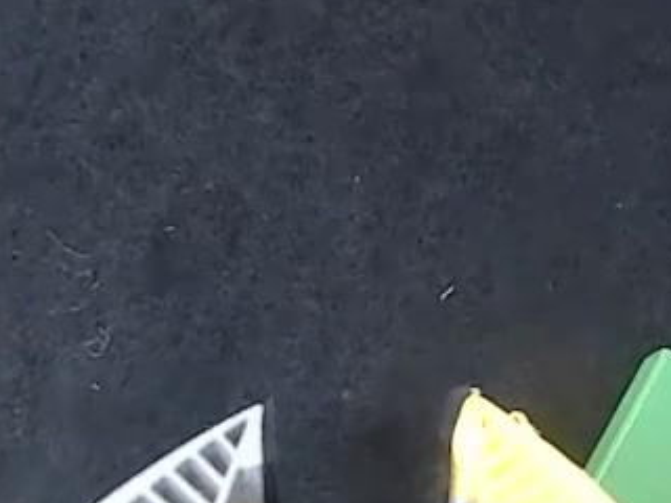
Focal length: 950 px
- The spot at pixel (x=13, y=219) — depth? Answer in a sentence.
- The spot at pixel (x=13, y=219) lies at roughly 169 millimetres from the camera.
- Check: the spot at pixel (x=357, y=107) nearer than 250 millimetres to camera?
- Yes
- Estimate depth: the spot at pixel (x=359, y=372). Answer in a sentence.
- The estimated depth of the spot at pixel (x=359, y=372) from the camera is 168 millimetres.
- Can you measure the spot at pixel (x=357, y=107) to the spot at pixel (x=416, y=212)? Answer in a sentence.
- Measured in 3D, the distance from the spot at pixel (x=357, y=107) to the spot at pixel (x=416, y=212) is 24 millimetres.
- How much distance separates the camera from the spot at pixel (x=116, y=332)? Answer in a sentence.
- Along the camera's viewing axis, the spot at pixel (x=116, y=332) is 165 millimetres out.
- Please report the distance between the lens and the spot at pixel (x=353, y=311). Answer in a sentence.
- The camera sees the spot at pixel (x=353, y=311) at a depth of 171 millimetres.
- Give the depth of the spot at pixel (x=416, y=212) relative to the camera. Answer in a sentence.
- The depth of the spot at pixel (x=416, y=212) is 179 millimetres.
